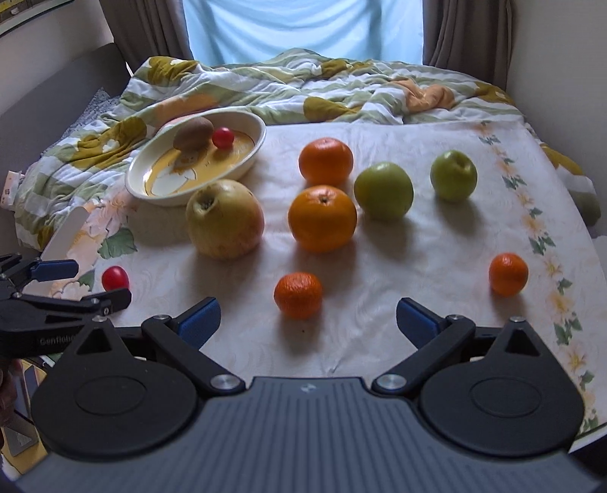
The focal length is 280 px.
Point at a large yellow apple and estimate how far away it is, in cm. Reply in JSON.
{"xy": [225, 219], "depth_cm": 21.1}
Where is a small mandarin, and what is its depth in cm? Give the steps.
Location: (299, 295)
Opposite edges: (273, 296), (322, 296)
Span in the image = 322 - 273 = 49 px
Real span ~ 3.4 cm
Depth = focal length * real span / span in the image = 280 * 3.4 / 49 = 19.4 cm
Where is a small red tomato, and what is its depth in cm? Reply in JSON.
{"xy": [223, 137], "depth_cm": 34.0}
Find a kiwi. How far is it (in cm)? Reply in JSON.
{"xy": [194, 132], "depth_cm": 34.2}
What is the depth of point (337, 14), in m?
1.110
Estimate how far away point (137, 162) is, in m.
0.329
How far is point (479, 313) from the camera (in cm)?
18.3
